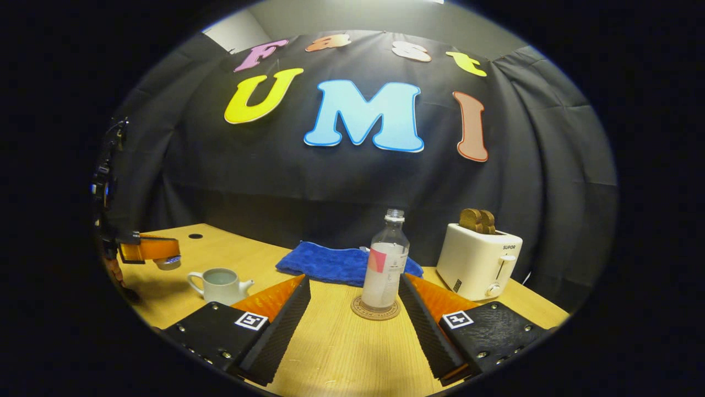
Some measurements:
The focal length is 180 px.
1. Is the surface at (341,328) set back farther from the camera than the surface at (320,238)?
no
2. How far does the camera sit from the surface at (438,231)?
475 millimeters
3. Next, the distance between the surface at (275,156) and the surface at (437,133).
512 millimeters
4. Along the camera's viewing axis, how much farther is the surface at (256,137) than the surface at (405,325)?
285 millimeters
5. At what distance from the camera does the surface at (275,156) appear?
494 millimeters
